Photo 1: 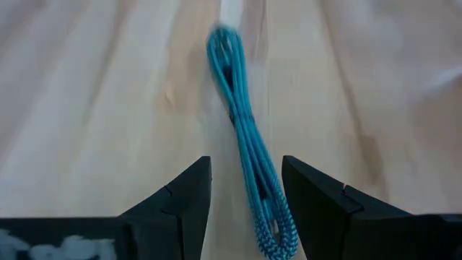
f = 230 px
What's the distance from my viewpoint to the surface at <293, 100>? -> 17.2cm
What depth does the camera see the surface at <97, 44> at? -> 20.6cm
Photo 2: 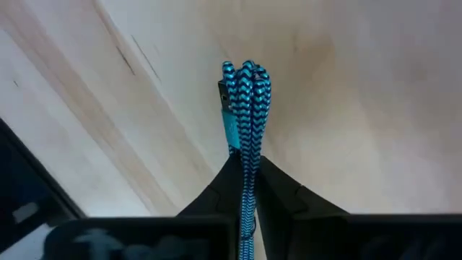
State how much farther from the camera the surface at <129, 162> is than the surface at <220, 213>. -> 10.2cm
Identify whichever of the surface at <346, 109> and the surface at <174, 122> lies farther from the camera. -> The surface at <174, 122>
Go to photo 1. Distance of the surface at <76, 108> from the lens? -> 17.2cm
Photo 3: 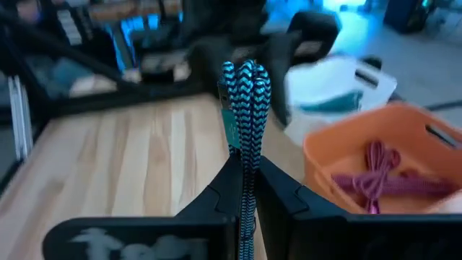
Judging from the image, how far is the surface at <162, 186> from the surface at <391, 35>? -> 359.4cm
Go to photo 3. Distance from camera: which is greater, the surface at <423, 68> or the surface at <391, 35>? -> The surface at <391, 35>
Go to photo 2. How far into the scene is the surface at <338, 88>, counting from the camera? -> 10.2cm
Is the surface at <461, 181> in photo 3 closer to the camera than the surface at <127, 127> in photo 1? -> No
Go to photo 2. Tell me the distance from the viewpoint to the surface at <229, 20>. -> 10.4cm
